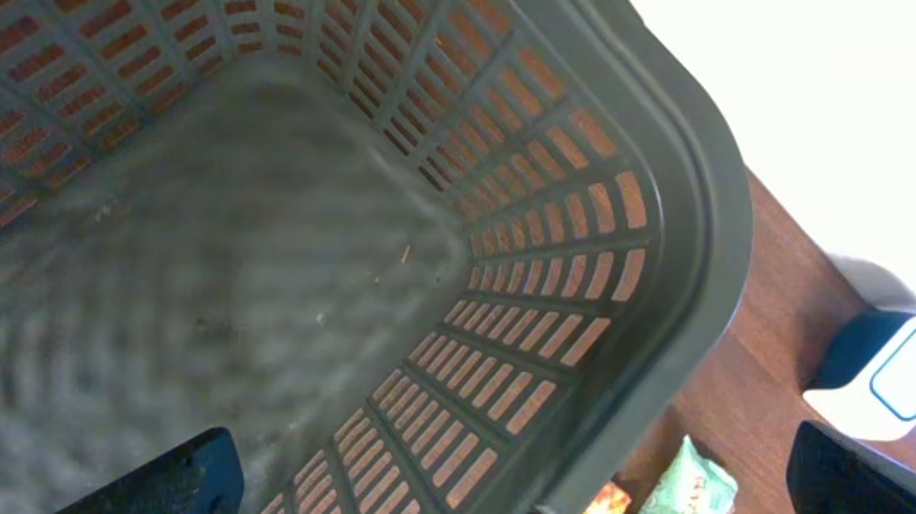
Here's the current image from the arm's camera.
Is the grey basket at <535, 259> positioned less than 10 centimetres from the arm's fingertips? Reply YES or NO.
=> NO
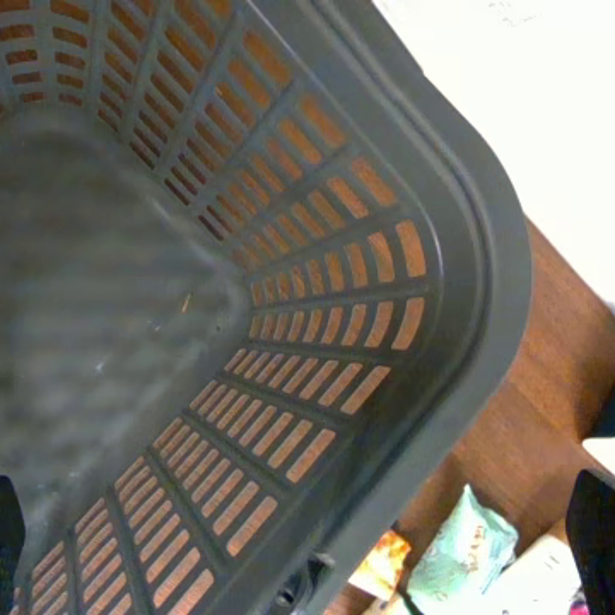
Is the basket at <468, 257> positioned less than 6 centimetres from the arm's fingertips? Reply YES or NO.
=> NO
